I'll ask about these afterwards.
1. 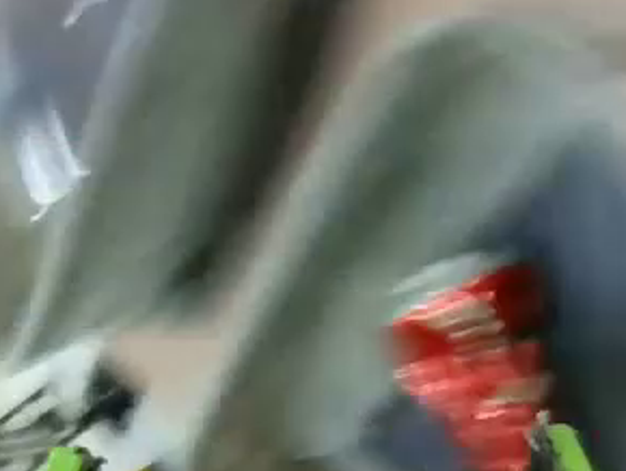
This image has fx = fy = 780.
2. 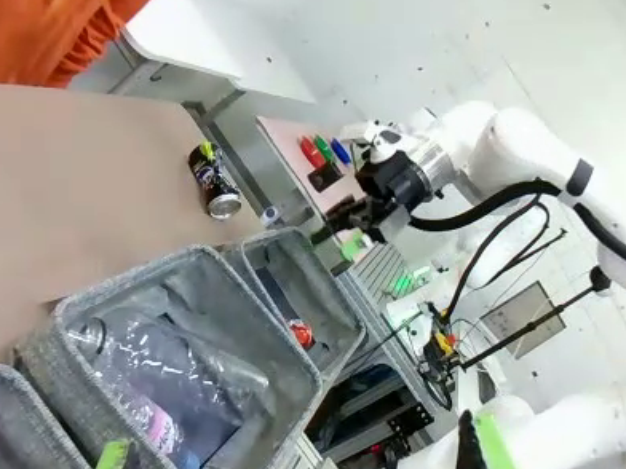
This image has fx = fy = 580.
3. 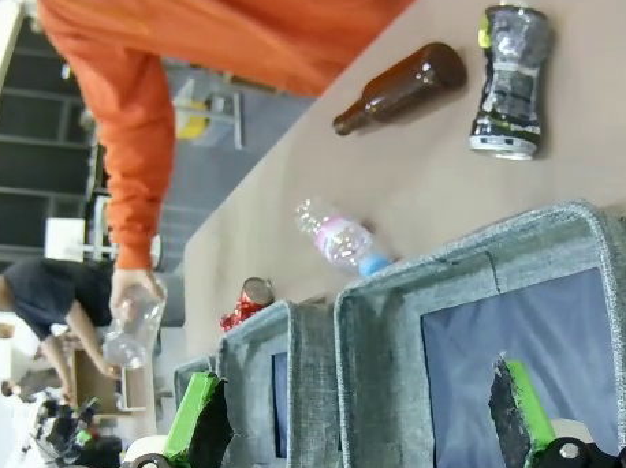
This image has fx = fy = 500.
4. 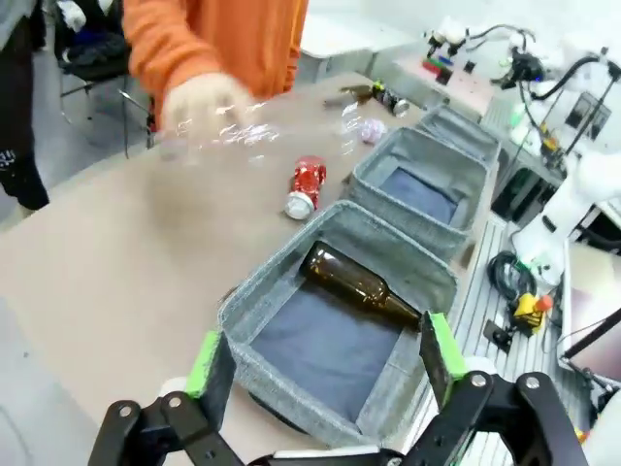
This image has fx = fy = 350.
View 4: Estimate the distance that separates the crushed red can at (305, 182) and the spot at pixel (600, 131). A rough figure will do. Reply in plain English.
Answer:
Close to 2.83 meters.
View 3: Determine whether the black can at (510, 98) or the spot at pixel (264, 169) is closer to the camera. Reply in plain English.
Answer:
The nearer one is the black can at (510, 98).
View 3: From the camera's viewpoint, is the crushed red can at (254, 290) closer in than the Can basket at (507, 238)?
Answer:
Nope
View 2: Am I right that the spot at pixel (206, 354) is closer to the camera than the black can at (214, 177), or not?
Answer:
Yep
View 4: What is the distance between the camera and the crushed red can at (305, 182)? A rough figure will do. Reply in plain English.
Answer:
Approximately 0.57 meters.
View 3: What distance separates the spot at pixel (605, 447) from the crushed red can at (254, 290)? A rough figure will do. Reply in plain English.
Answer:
Best guess: 0.60 meters.
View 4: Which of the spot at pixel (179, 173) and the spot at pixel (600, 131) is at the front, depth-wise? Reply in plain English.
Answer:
The nearer one is the spot at pixel (179, 173).
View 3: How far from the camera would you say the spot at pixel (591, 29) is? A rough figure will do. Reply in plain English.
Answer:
It's about 0.34 meters away.
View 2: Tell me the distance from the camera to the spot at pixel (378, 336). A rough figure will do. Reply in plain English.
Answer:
The camera is 1.92 meters from the spot at pixel (378, 336).
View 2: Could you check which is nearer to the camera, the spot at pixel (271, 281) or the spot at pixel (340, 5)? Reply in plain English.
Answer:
the spot at pixel (271, 281)
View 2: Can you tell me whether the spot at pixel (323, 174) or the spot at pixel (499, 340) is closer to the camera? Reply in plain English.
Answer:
The spot at pixel (323, 174).
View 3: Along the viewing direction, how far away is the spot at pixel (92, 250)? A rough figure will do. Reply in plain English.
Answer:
The depth is 5.06 meters.
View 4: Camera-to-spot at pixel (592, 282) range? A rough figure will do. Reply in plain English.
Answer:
The camera is 0.86 meters from the spot at pixel (592, 282).
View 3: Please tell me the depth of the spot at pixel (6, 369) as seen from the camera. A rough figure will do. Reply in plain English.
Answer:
4.15 meters, roughly.
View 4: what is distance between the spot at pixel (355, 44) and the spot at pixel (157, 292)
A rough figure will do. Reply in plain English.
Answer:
The distance is about 1.70 meters.
